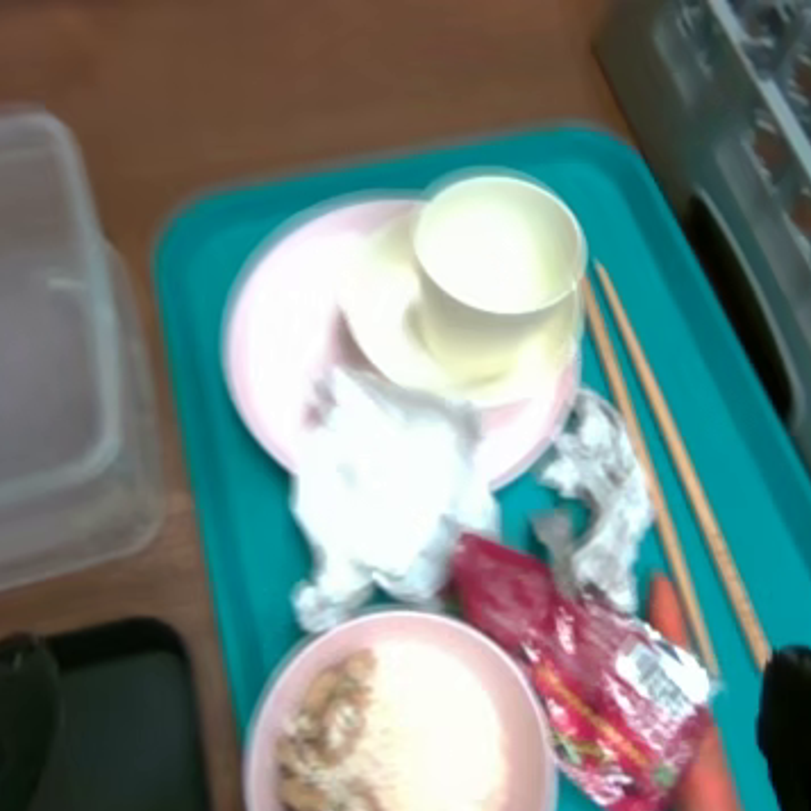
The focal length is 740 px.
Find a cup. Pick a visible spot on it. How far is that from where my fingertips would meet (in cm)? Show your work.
Where the fingertips would meet: at (403, 672), depth: about 9.5 cm
Cup: at (496, 230), depth: about 35.7 cm
Forward = object depth - fingertip depth = 35.7 - 9.5 = 26.2 cm
Right of the fingertips: about 4.2 cm
Down from the fingertips: about -12.1 cm
Distance = sqrt(forward^2 + right^2 + down^2) = sqrt(26.2^2 + 4.2^2 + (-12.1)^2) = 29.2 cm
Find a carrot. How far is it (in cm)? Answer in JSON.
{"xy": [714, 773], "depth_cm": 31.0}
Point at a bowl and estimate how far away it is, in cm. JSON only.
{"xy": [437, 632], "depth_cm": 31.5}
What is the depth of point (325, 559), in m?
0.334
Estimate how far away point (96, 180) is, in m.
0.450
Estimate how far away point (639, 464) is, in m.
0.367
